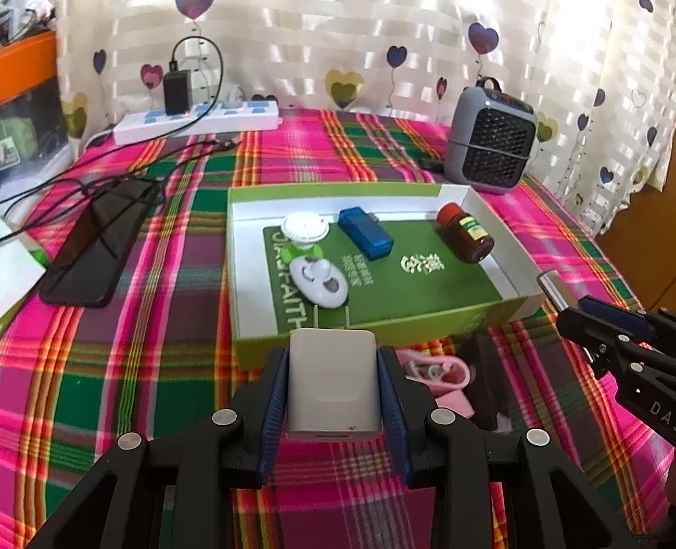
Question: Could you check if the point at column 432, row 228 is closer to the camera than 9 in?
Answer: no

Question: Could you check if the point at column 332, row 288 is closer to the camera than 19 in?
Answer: yes

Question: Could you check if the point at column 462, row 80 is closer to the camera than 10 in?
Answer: no

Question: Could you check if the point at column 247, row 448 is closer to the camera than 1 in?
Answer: no

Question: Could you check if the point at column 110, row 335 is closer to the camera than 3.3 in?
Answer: no

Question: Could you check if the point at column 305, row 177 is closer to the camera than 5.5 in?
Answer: no

